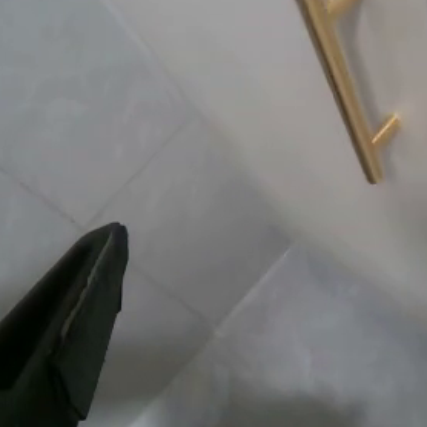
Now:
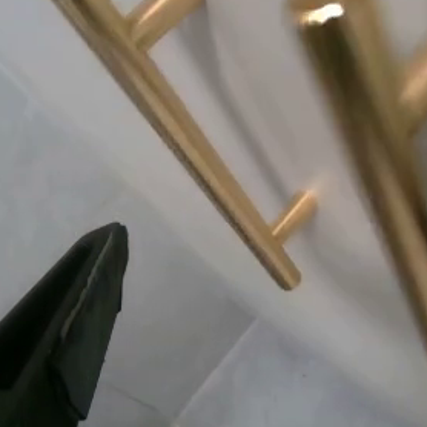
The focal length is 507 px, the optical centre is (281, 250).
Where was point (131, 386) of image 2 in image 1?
[186, 293]
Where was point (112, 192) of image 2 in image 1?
[187, 121]
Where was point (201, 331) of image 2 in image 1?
[247, 251]
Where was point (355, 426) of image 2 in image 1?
[377, 338]
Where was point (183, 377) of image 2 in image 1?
[228, 290]
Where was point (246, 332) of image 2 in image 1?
[283, 256]
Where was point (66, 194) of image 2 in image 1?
[151, 120]
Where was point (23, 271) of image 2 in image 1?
[112, 185]
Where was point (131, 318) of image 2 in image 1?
[191, 234]
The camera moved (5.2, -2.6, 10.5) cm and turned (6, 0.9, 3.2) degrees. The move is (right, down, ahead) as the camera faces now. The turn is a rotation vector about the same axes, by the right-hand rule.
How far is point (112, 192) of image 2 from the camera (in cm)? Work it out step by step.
In image 1: (187, 121)
Lens distortion: small
With the camera's turn undone = (187, 121) rotated by (-6, -0.9, -3.2) degrees = (175, 181)
Shift in x = 175 - 112 = 63 px
Pixels from centre = 175 - 281 = -106 px
Depth = (focal length × move right - pixels from centre × move ahead) / shift = (507 × 5.2 - (-106) × 10.5) / 63 = (2636.4 - (-1113)) / 63 = 3749.4 / 63 = 59.5 cm
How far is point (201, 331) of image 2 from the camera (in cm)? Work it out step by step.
In image 1: (247, 251)
Lens distortion: small
With the camera's turn undone = (247, 251) rotated by (-6, -0.9, -3.2) degrees = (240, 306)
Shift in x = 240 - 201 = 39 px
Pixels from centre = 240 - 281 = -41 px
Depth = (focal length × move right - pixels from centre × move ahead) / shift = (507 × 5.2 - (-41) × 10.5) / 39 = (2636.4 - (-430.5)) / 39 = 3066.9 / 39 = 78.6 cm
